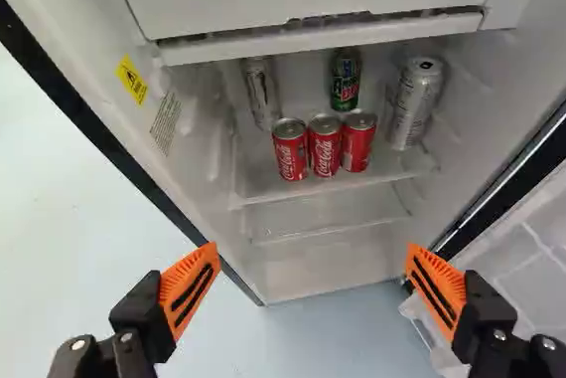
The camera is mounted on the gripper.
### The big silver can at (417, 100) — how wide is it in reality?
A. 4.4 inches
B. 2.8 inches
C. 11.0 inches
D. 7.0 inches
B.

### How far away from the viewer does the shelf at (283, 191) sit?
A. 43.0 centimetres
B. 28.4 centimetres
A.

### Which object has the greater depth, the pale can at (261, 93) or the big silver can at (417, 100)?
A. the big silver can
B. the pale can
B.

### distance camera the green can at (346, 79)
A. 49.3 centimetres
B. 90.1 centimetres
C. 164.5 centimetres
A.

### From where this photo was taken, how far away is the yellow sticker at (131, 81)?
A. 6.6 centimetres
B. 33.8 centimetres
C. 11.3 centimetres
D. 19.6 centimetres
D.

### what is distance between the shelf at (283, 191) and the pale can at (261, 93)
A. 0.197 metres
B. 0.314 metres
A.

